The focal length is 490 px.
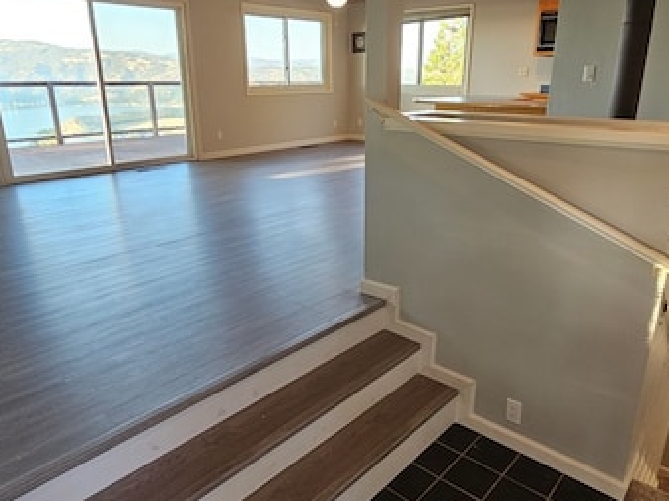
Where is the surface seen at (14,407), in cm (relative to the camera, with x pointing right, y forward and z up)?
(-111, 175, -55)

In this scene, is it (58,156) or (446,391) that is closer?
(446,391)

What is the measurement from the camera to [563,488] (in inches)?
80.3

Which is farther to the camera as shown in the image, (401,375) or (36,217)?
(36,217)

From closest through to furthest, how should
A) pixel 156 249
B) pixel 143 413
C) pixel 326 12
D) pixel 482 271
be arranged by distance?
pixel 143 413, pixel 482 271, pixel 156 249, pixel 326 12

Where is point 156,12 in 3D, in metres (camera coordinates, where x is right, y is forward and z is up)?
(-2.19, 6.17, 2.96)

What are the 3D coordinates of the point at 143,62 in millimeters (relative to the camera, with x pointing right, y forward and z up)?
(-2375, 6207, 2356)

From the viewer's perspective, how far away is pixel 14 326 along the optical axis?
7.63 feet

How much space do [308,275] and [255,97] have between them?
16.7 ft

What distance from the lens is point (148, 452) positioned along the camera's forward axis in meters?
1.68

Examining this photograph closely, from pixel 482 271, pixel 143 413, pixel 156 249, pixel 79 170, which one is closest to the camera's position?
pixel 143 413

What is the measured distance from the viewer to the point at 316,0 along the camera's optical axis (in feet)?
25.5

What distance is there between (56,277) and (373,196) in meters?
1.91

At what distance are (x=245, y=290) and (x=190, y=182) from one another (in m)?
3.06

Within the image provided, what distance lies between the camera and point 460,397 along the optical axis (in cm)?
236

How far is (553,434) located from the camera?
7.01ft

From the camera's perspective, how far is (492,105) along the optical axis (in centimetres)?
378

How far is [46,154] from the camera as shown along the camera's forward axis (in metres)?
6.59

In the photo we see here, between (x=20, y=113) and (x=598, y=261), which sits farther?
(x=20, y=113)

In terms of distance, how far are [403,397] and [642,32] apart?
2.63m

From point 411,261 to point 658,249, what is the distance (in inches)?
41.6

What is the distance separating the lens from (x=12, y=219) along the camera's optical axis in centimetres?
406

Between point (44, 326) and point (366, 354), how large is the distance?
1.50 metres
